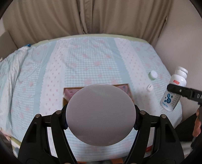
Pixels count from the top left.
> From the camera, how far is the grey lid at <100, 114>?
7.3 centimeters
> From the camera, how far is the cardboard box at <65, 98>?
31.8 centimeters
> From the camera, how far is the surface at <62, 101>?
38.2 centimeters
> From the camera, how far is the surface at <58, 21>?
54.1 centimeters
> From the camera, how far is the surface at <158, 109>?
38.6 centimeters
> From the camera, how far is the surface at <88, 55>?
58.8 centimeters
